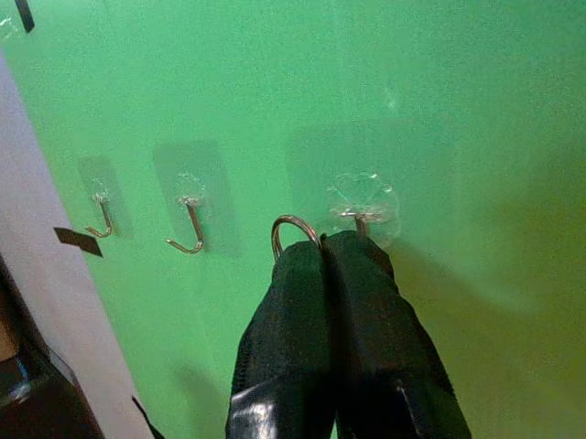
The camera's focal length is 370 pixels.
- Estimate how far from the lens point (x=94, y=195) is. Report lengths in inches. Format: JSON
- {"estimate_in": 9.6}
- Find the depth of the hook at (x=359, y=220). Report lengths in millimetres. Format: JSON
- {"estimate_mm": 113}
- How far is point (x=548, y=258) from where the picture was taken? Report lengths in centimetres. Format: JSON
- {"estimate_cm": 8.3}
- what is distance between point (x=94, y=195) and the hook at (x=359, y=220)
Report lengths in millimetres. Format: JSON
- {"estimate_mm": 201}
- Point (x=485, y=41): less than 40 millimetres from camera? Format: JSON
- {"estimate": false}
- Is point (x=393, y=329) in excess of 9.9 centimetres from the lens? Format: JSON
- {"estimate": false}
